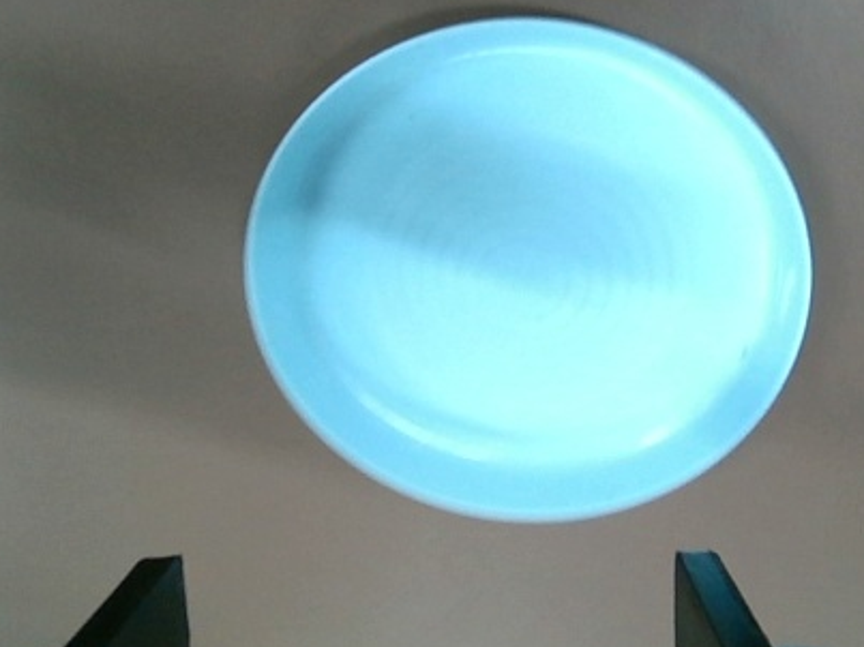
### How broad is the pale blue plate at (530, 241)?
~0.189 meters.

